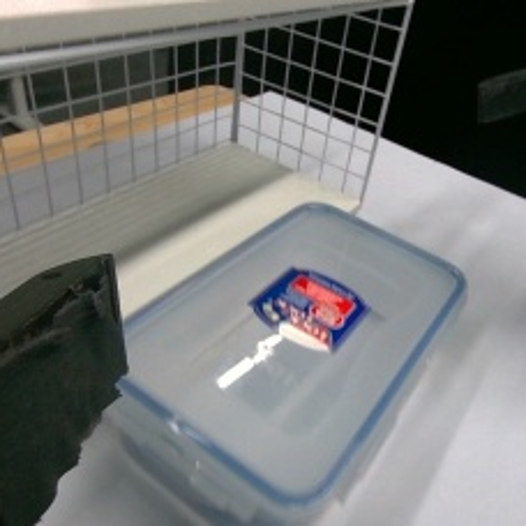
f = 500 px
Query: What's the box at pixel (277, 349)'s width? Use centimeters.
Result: I'd say 12.2 cm.
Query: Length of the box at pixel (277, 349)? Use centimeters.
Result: Somewhere around 19.2 cm.
